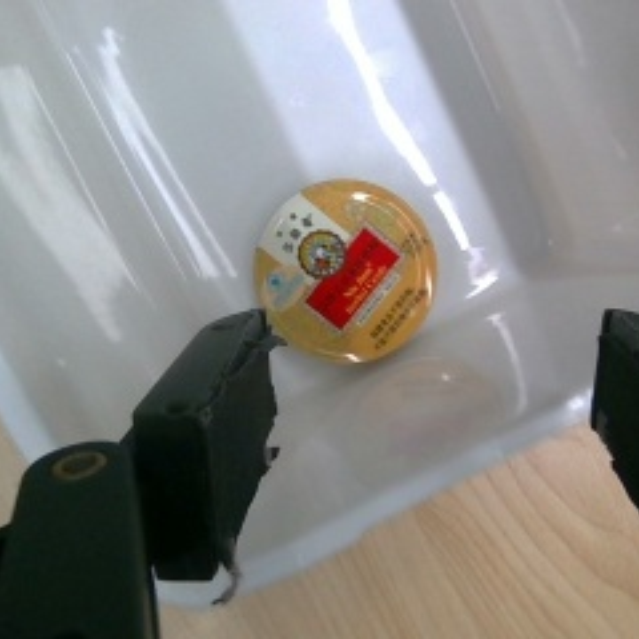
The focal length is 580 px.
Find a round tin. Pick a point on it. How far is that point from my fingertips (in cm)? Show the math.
Where the fingertips would meet: at (433, 352), depth ≈ 11.2 cm
Round tin: at (344, 251), depth ≈ 22.6 cm
Forward = object depth - fingertip depth = 22.6 - 11.2 = 11.4 cm
Right of the fingertips ≈ -2.6 cm
Down from the fingertips ≈ -3.3 cm
Straight-line distance = √(forward² + right² + down²) = √(11.4² + (-2.6)² + (-3.3)²) = 12.1 cm
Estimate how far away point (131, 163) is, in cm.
23.0
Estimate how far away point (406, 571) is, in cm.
26.3
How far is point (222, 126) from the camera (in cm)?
23.1
